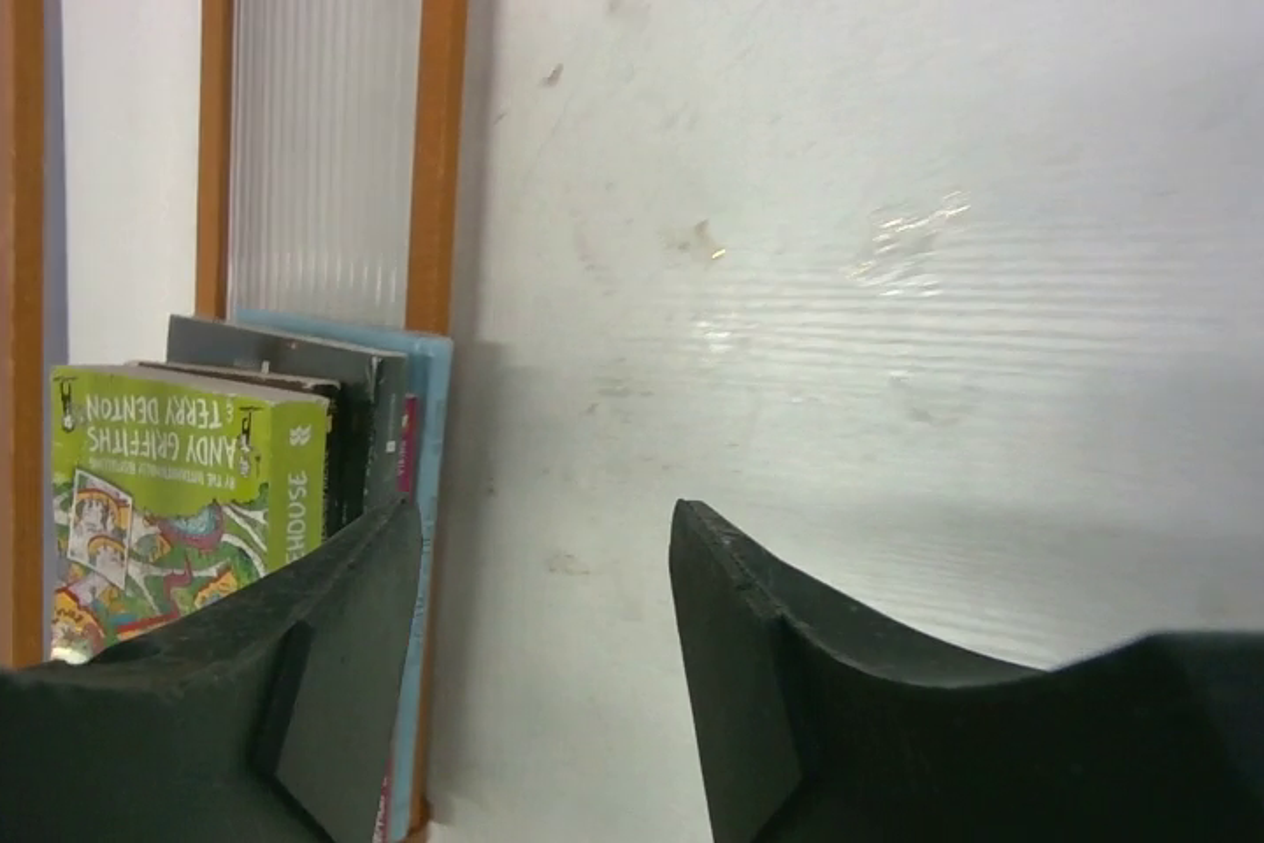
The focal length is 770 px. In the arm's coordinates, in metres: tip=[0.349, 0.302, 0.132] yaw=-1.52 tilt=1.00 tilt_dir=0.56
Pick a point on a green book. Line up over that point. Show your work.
Green book: pixel (188, 452)
Spot straight below the gripper: (781, 461)
Gap right in the image ≈ -0.168 m
Gap up in the image ≈ 0.002 m
Image right, in the arm's axes = (cos(yaw), sin(yaw)) = (cos(-1.52), sin(-1.52)) = (0.051, -0.999)
Image up, in the arm's axes = (-sin(yaw), cos(yaw)) = (0.999, 0.051)
Move = gap right × image right + gap up × image up = -0.168 × (0.051, -0.999) + 0.002 × (0.999, 0.051) = (-0.007, 0.168) m
Target = tip + move = (0.349, 0.302) + (-0.007, 0.168) = (0.342, 0.470) m
Distance to move = √((-0.007)² + 0.168²) = 0.168 m
Lined up before moving (within 0.02 m)? 0.168 ≥ 0.02, so no
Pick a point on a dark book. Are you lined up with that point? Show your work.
Dark book: pixel (204, 341)
Spot straight below the gripper: (781, 461)
Gap right in the image ≈ -0.231 m
Gap up in the image ≈ 0.044 m
Image right, in the arm's axes = (cos(yaw), sin(yaw)) = (cos(-1.52), sin(-1.52)) = (0.051, -0.999)
Image up, in the arm's axes = (-sin(yaw), cos(yaw)) = (0.999, 0.051)
Move = gap right × image right + gap up × image up = -0.231 × (0.051, -0.999) + 0.044 × (0.999, 0.051) = (0.032, 0.233) m
Target = tip + move = (0.349, 0.302) + (0.032, 0.233) = (0.381, 0.535) m
Distance to move = √(0.032² + 0.233²) = 0.235 m
Lined up (within 0.02 m)? 0.235 ≥ 0.02, so no
